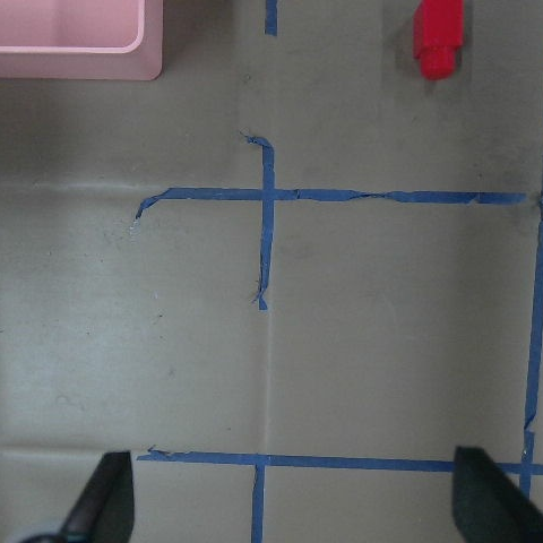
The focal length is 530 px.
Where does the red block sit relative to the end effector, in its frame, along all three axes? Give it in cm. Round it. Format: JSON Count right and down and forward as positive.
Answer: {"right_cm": 14, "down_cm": -20, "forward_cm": 28}
